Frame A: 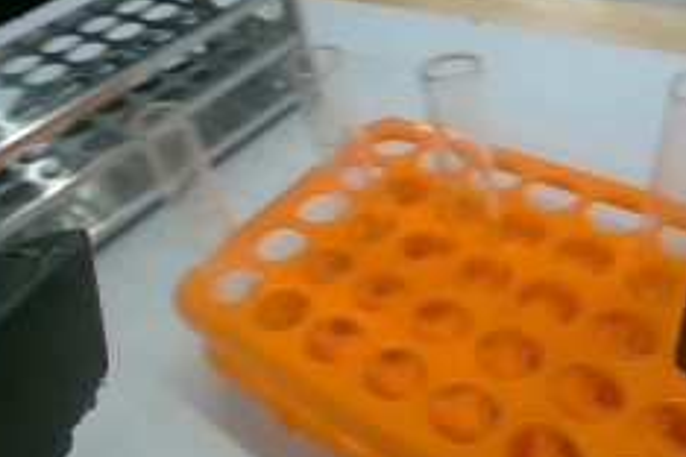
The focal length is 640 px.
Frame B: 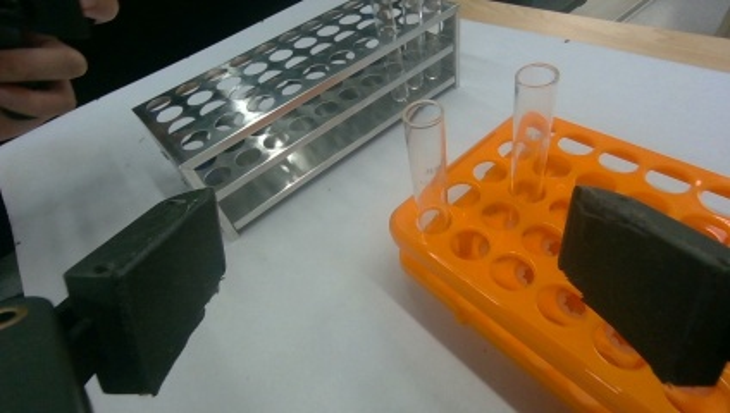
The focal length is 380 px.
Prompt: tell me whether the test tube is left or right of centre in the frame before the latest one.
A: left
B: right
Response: A: left

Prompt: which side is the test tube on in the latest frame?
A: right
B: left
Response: A: right

